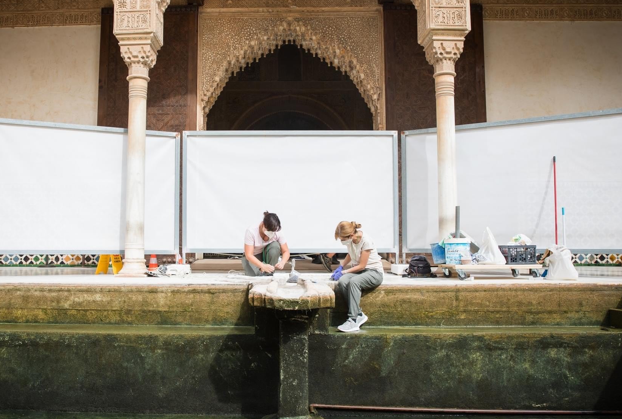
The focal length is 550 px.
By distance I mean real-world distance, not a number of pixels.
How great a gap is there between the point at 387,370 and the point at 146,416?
1.65 m

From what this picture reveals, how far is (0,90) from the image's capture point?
8.85 meters

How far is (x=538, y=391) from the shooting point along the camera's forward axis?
374cm

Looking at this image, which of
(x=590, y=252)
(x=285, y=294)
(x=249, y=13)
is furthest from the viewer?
(x=249, y=13)

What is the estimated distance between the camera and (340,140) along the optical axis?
583 cm

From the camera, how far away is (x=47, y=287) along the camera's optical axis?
403 cm

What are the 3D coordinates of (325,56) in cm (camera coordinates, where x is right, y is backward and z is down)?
(23, -872, -243)

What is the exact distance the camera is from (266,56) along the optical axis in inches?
495

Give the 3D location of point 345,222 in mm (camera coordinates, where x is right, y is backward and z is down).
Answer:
(259, -4185, 96)

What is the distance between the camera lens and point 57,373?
12.2 feet

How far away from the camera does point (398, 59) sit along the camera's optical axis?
8630 millimetres

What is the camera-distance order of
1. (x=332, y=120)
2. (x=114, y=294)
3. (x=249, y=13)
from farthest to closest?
(x=332, y=120)
(x=249, y=13)
(x=114, y=294)

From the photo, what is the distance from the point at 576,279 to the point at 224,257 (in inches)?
294

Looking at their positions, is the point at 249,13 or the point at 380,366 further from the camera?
the point at 249,13

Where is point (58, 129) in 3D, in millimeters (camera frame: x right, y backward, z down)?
(-2506, -5354, -792)

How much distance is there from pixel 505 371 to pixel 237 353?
182 cm

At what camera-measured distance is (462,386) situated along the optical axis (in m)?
3.72

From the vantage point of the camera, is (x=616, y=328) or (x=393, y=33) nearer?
(x=616, y=328)

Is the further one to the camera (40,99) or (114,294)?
(40,99)

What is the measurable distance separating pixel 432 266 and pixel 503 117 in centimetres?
438

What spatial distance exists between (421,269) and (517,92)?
5.02 metres

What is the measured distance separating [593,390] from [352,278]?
1765mm

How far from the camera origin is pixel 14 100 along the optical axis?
29.0ft
